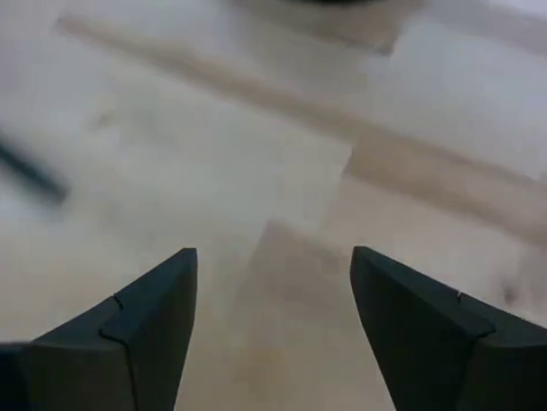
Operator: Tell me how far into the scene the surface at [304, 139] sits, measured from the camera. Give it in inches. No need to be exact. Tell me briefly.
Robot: The z-distance from the camera to the surface at [304, 139] is 6 in.
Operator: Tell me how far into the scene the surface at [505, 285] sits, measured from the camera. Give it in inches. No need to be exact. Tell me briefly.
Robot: The z-distance from the camera to the surface at [505, 285] is 6 in.
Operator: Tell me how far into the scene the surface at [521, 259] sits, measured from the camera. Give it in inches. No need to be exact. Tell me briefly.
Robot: The z-distance from the camera to the surface at [521, 259] is 6 in.
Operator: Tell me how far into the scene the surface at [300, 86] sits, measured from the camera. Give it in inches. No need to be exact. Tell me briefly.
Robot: The z-distance from the camera to the surface at [300, 86] is 6 in.
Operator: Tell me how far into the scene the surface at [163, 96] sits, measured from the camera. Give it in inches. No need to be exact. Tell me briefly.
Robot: The z-distance from the camera to the surface at [163, 96] is 6 in.
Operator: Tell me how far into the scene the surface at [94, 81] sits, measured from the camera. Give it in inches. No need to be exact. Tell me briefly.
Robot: The z-distance from the camera to the surface at [94, 81] is 7 in.
